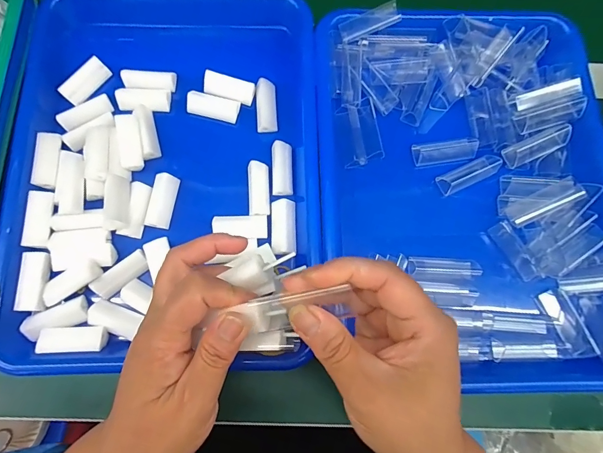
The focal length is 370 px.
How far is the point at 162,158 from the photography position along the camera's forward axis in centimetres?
32.1

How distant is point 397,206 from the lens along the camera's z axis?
1.113 feet

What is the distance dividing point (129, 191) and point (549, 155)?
371mm

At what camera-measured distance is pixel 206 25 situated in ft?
1.198

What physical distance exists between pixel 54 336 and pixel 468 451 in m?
0.286

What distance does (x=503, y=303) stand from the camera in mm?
321

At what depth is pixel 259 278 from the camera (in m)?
0.209

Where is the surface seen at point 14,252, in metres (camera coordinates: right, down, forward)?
(-0.223, 0.020, 0.273)

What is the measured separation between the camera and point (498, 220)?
1.084 ft

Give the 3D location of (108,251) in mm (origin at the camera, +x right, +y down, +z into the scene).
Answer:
(-156, 20, 288)

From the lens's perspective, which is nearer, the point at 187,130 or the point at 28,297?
the point at 28,297

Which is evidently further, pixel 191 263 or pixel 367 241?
pixel 367 241

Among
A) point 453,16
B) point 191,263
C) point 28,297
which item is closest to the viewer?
point 191,263

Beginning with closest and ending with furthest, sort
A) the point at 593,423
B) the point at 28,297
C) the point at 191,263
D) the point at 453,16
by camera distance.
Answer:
the point at 191,263 < the point at 28,297 < the point at 593,423 < the point at 453,16

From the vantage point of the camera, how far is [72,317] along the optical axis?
10.78 inches

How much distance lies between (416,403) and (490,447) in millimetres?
679

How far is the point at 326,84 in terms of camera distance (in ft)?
1.079

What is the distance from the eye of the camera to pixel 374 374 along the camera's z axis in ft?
0.578

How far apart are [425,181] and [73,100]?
32.8cm

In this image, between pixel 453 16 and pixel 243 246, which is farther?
pixel 453 16

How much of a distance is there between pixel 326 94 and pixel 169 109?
0.144 metres

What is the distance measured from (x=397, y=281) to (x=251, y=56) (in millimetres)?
296

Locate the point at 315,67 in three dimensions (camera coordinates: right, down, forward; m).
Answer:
(0.012, -0.143, 0.329)
